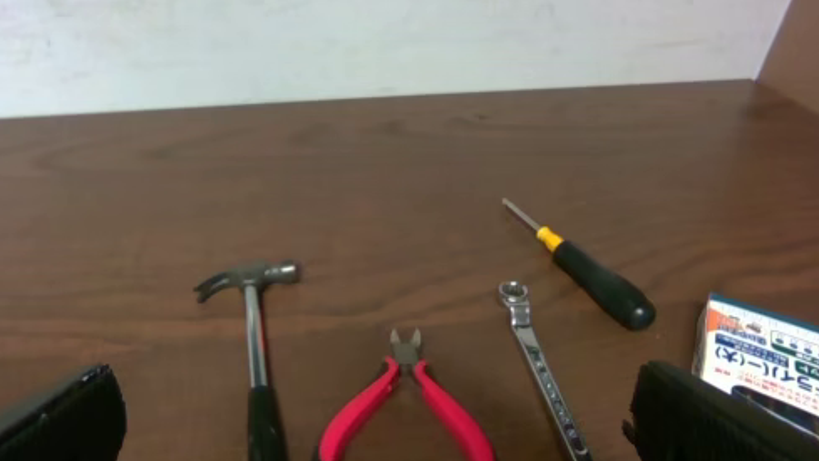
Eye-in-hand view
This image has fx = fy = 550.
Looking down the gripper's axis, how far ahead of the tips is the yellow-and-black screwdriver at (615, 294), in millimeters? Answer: 209 mm
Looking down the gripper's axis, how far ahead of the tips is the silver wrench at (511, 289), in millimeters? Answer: 223 mm
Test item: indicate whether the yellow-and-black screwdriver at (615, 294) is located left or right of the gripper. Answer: right
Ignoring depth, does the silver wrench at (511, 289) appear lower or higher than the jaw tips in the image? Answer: higher
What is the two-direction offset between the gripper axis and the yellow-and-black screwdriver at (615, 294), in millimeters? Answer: right by 150 mm, down by 114 mm
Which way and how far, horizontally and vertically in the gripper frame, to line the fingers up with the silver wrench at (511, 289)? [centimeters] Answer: right by 9.1 cm, down by 11.9 cm
